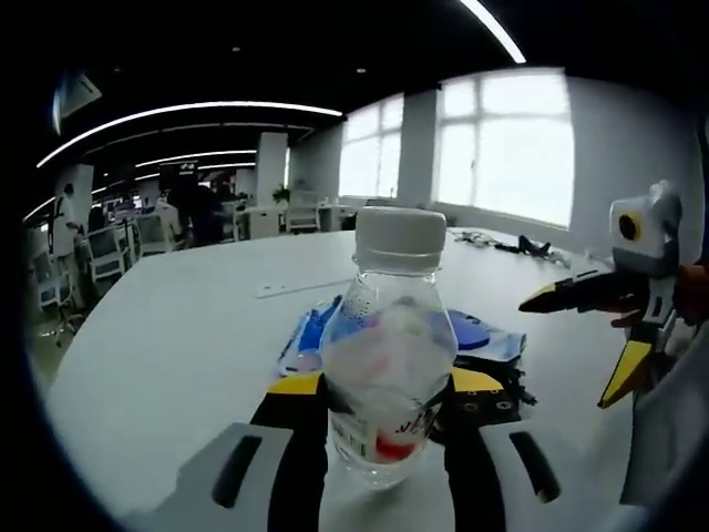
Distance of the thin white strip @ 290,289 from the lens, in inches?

Its depth is about 17.2 inches.

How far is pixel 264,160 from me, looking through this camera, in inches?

The camera is 184.5 inches from pixel 264,160.

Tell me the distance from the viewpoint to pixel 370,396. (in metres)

Roughly 0.077 metres from the viewpoint.

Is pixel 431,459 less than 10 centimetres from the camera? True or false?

False.

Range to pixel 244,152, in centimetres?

About 485.1 centimetres from the camera.

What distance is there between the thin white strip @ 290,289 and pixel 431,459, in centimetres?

~38.5 centimetres

